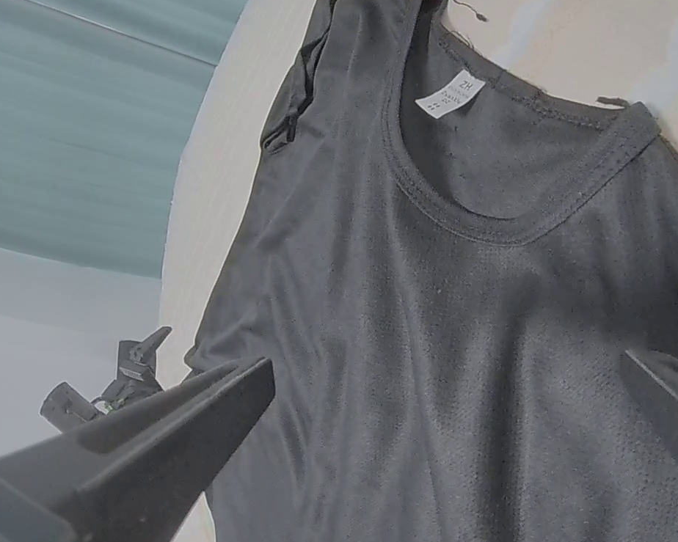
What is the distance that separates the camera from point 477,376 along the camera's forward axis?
0.140 meters

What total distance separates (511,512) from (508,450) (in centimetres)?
2.3

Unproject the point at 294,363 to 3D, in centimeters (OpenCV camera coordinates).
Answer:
(-3.3, 6.7, 28.5)

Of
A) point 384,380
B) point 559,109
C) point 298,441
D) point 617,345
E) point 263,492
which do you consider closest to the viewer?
point 617,345

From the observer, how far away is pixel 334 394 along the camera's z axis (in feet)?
0.769

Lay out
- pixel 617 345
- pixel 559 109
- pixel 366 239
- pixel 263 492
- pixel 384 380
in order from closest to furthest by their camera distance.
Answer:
pixel 617 345, pixel 559 109, pixel 384 380, pixel 366 239, pixel 263 492

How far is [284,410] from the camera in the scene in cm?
29.7

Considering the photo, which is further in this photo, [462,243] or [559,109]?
[462,243]

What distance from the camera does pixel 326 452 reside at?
9.38 inches

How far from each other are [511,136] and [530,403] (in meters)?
0.102

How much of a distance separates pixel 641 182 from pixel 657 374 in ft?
0.193

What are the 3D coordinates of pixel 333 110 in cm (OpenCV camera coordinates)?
(-0.7, -11.7, 26.8)

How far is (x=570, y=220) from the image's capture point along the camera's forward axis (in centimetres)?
11.1

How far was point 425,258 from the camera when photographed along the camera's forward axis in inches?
6.66

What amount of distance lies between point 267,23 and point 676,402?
2.591 feet

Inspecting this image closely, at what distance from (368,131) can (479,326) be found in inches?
5.41

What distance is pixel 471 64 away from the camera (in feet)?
0.516

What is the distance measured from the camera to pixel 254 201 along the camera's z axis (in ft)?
1.283

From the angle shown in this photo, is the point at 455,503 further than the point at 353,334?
No

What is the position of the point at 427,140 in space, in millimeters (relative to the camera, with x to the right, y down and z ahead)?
(42, -63, 174)

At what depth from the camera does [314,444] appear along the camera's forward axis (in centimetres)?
25.1

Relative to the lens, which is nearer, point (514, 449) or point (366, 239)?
point (514, 449)

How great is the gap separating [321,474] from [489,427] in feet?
0.487
